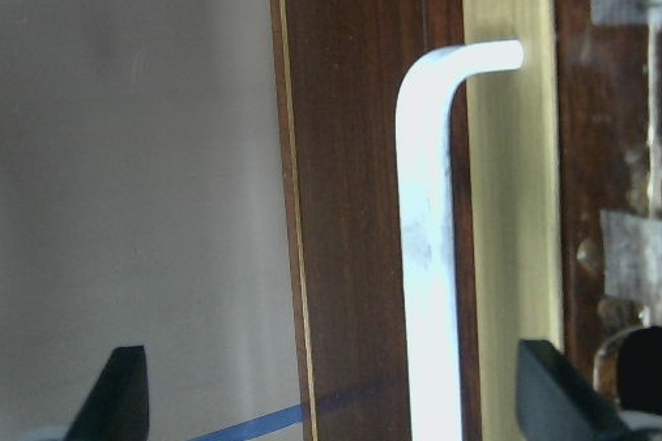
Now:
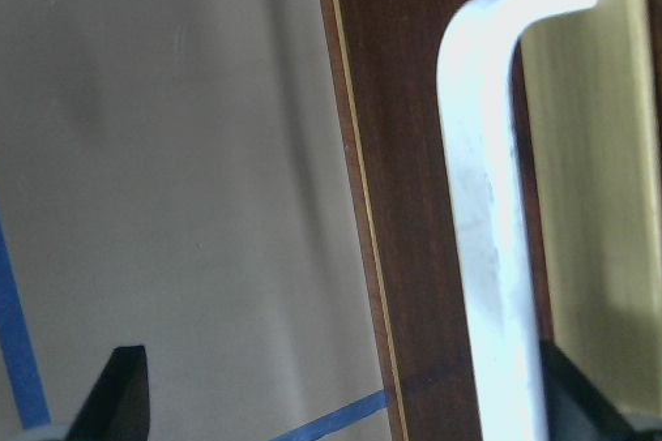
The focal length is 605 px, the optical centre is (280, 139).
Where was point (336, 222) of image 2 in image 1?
[269, 243]
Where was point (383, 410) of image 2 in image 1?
[298, 424]
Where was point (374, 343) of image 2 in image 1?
[295, 360]
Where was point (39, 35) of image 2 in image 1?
[10, 48]
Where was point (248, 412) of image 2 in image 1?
[168, 412]
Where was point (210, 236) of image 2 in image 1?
[148, 244]
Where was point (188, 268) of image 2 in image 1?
[125, 271]
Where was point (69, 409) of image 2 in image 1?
out of view
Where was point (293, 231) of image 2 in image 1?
[227, 247]
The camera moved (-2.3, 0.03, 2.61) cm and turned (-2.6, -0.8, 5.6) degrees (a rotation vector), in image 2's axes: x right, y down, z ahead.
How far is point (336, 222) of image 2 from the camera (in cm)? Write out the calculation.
Match in image 1: (269, 243)
Lens distortion: small
With the camera's turn undone = (269, 243) rotated by (2.6, 0.8, -5.6) degrees = (286, 215)
Shift in x = 286 - 336 = -50 px
Pixels from centre = 286 - 280 = 6 px
Depth = (focal length * move right - pixels from centre * move ahead) / shift = (605 * (-2.3) - 6 * 2.61) / (-50) = (-1391.5 - 15.66) / (-50) = -1407.16 / (-50) = 28.1 cm
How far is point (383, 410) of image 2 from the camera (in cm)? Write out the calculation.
Match in image 1: (298, 424)
Lens distortion: small
With the camera's turn undone = (298, 424) rotated by (2.6, 0.8, -5.6) degrees = (332, 388)
Shift in x = 332 - 383 = -51 px
Pixels from centre = 332 - 280 = 52 px
Depth = (focal length * move right - pixels from centre * move ahead) / shift = (605 * (-2.3) - 52 * 2.61) / (-51) = (-1391.5 - 135.72) / (-51) = -1527.22 / (-51) = 29.9 cm
